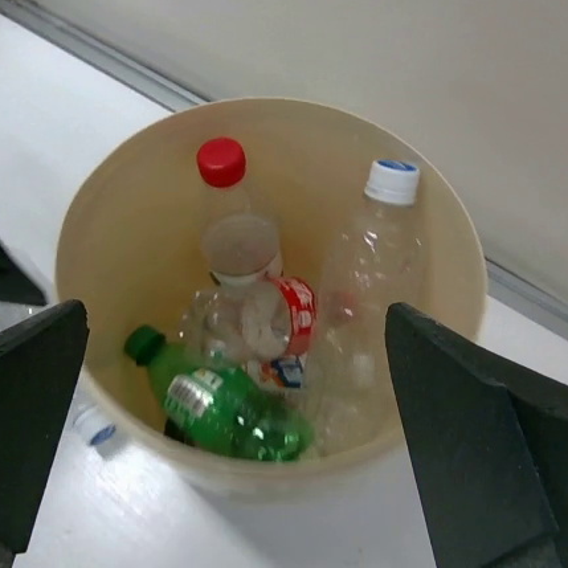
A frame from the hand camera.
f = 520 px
How far does the hand need to go straight ahead to be even with the bin @ (129, 257) in centimeters? Format: JSON

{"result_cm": 14.1}

Exercise: find the lateral displacement from the fingertips to the green bottle @ (220, 408). (in centimeters) Format: JSON Count right as positive.

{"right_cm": -1.7}

What side-to-side motion aligns the claw with the bin @ (129, 257) in centimeters? Format: JSON Count right as positive.

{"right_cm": -8.1}

How far forward must the end effector still travel before its fingertips draw level with the green bottle @ (220, 408) in centimeters? Format: JSON

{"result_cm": 5.8}

